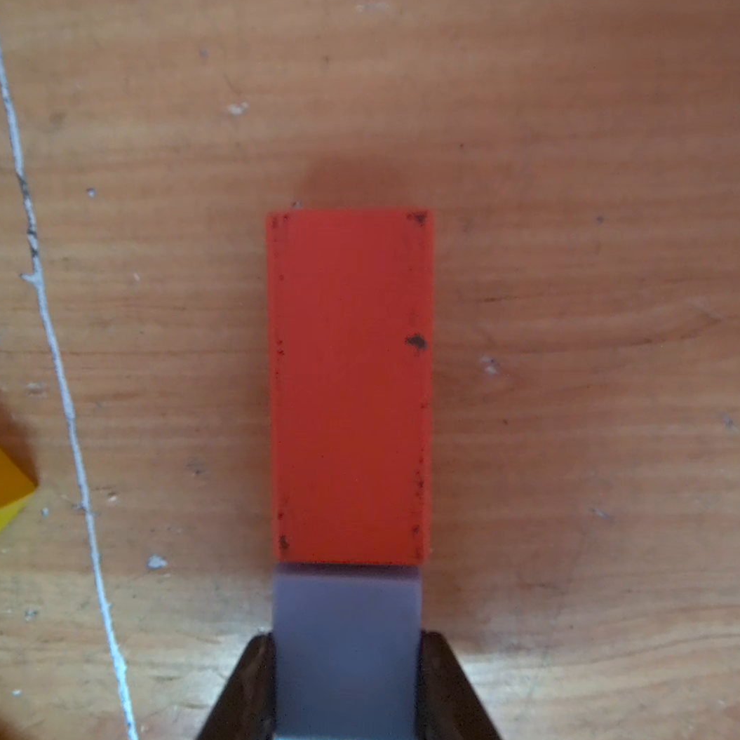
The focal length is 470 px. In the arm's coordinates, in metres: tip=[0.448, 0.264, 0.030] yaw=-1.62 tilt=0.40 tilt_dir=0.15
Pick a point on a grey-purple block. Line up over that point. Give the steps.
Grey-purple block: at (346, 610)
Spot straight below the gripper: (351, 660)
Gap right in the image ≈ -0.001 m
Gap up in the image ≈ 0.014 m
Image right, in the arm's axes = (cos(yaw), sin(yaw)) = (cos(-1.62), sin(-1.62)) = (-0.049, -0.999)
Image up, in the arm's axes = (-sin(yaw), cos(yaw)) = (0.999, -0.049)
Move = gap right · image right + gap up · image up = -0.001 · (-0.049, -0.999) + 0.014 · (0.999, -0.049) = (0.014, 0.000) m
New position = tip + move = (0.448, 0.264) + (0.014, 0.000) = (0.462, 0.264) m
Distance to move = √(0.014² + 0.000²) = 0.014 m
Lined up to begin with (within 0.02 m)? 0.014 < 0.02, so yes
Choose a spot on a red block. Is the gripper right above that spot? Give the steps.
Red block: at (351, 259)
Spot straight below the gripper: (351, 660)
Gap right in the image ≈ -0.001 m
Gap up in the image ≈ 0.072 m
Image right, in the arm's axes = (cos(yaw), sin(yaw)) = (cos(-1.62), sin(-1.62)) = (-0.049, -0.999)
Image up, in the arm's axes = (-sin(yaw), cos(yaw)) = (0.999, -0.049)
Move = gap right · image right + gap up · image up = -0.001 · (-0.049, -0.999) + 0.072 · (0.999, -0.049) = (0.072, -0.003) m
New position = tip + move = (0.448, 0.264) + (0.072, -0.003) = (0.520, 0.261) m
Distance to move = √(0.072² + (-0.003)²) = 0.072 m
Lined up (within 0.02 m)? 0.072 ≥ 0.02, so no
